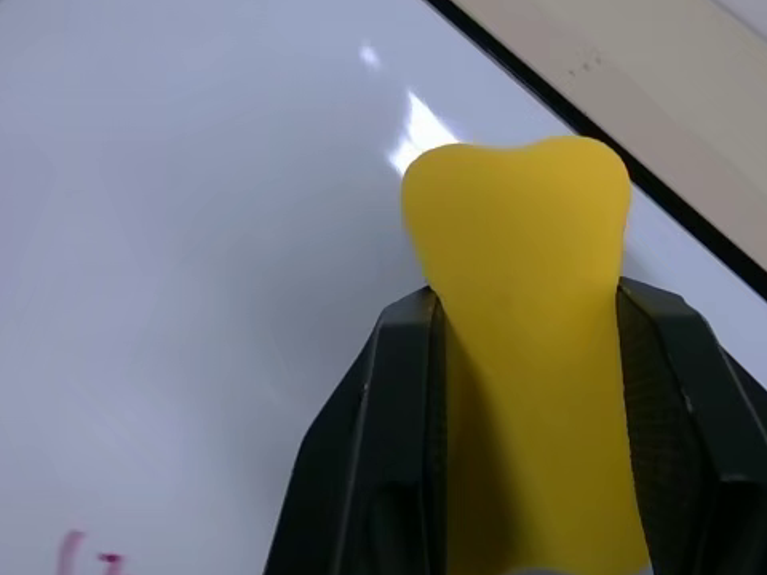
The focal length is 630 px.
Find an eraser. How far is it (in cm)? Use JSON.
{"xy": [521, 251], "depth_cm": 9.5}
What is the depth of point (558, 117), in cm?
14.4
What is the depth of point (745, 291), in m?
0.128
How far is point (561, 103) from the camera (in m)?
0.146
